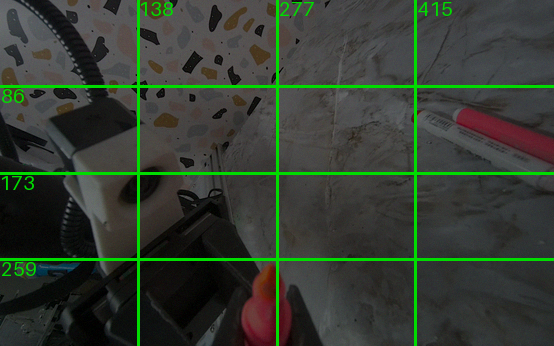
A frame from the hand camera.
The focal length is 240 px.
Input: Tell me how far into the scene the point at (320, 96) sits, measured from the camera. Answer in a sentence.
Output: The camera is 39.9 cm from the point at (320, 96).
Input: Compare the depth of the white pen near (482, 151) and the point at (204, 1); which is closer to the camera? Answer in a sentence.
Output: The white pen near (482, 151) sits closer.
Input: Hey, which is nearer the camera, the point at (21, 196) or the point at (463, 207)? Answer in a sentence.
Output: The point at (21, 196) is the nearer one.
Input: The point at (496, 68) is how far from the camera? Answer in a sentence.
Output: It's 21.5 cm away.
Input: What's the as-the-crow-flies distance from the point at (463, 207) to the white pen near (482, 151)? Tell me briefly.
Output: About 4.2 cm, straight-line.
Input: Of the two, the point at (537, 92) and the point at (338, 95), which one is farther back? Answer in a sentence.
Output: I'd go with the point at (338, 95).
